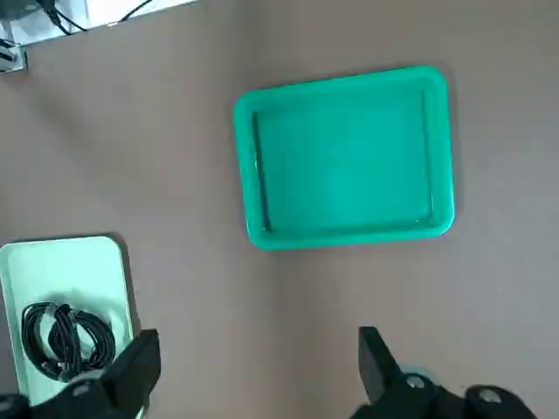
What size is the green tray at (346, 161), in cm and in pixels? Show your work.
Real size ~ 33.6 cm
Edges: (240, 172), (450, 149)
Size in pixels = sqrt((450 - 240)**2 + (172 - 149)**2) = 211 px
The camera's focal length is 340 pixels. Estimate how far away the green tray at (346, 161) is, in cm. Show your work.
Depth = focal length * real size / size in pixels = 340 * 33.6 / 211 = 54.1 cm
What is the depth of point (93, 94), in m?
0.62
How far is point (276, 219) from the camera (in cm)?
59.5
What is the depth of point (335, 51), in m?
0.55
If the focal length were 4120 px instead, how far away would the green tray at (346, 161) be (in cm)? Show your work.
Depth = focal length * real size / size in pixels = 4120 * 33.6 / 211 = 656.1 cm
